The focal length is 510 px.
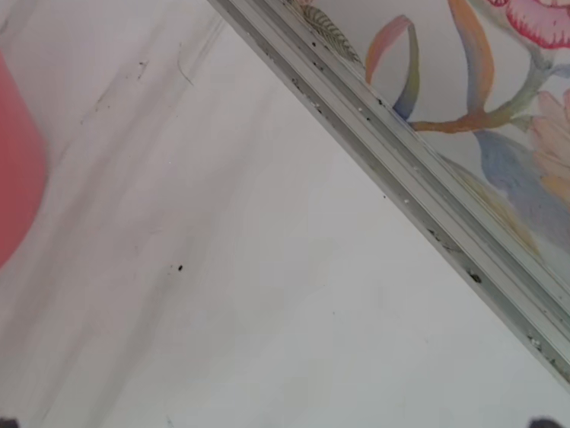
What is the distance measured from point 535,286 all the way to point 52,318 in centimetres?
30.1

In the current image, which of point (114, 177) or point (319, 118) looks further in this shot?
point (319, 118)

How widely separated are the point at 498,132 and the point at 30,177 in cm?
29.3

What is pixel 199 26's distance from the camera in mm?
362

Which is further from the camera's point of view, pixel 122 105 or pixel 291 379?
pixel 122 105

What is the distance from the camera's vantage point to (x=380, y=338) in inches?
11.61

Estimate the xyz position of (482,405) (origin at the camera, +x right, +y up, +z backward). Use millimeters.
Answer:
(104, -94, -286)

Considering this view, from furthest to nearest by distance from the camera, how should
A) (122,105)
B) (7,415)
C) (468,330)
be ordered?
(122,105) > (468,330) > (7,415)

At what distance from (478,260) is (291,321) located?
0.407 ft

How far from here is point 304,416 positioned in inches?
10.97

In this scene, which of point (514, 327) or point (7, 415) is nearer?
point (7, 415)

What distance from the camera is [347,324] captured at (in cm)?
29.6

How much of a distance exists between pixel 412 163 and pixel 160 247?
0.585 feet

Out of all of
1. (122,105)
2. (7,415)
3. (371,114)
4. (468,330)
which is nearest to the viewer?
(7,415)

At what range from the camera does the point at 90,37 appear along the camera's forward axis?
0.353 metres

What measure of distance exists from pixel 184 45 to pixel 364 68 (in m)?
0.142

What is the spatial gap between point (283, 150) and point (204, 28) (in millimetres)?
108

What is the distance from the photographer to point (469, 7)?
0.298 m

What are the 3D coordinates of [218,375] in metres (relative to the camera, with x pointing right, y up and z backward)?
(-0.037, -0.080, -0.283)

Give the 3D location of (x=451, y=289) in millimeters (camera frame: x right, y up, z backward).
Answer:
(97, -39, -306)

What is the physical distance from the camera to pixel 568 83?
0.914 feet

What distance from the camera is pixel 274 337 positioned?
0.956 ft

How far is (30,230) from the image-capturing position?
0.992 ft
